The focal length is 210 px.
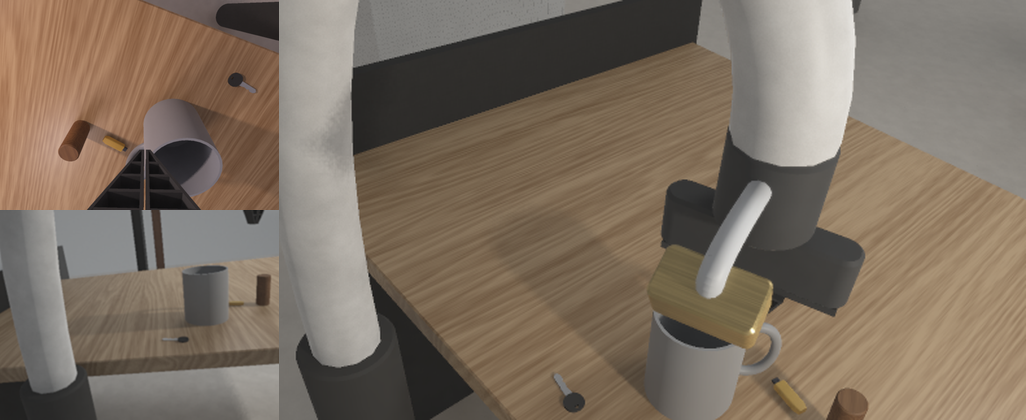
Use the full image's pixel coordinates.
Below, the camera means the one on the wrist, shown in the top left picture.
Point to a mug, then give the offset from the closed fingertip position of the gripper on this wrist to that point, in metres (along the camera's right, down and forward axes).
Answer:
(181, 155), offset (0.063, 0.042, 0.191)

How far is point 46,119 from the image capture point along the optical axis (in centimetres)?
33.1

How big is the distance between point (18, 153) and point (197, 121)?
309mm

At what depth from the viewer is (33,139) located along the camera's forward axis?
348 millimetres

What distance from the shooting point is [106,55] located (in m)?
0.29

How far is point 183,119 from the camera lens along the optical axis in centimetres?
25.5

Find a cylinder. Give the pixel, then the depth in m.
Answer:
(74, 141), 0.280 m

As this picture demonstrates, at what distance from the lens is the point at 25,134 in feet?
1.13

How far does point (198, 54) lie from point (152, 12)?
3.29 inches

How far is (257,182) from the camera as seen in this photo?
0.39 meters

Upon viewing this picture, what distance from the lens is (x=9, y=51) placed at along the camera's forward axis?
0.28 m

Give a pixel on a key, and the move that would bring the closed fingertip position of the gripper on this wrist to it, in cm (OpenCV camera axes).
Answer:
[239,82], offset (14.1, -6.9, 16.5)

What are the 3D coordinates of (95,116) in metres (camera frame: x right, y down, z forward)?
(-0.070, 0.018, 0.328)

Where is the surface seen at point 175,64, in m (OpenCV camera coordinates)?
(0.051, -0.057, 0.291)

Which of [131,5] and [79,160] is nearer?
[131,5]

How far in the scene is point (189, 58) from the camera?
0.29 meters

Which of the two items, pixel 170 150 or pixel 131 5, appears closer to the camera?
pixel 131 5

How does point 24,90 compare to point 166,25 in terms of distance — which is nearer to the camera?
point 166,25

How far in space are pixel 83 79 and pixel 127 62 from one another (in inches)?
2.71

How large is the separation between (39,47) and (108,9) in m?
0.11

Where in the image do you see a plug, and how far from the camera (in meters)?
(114,143), 0.340 meters
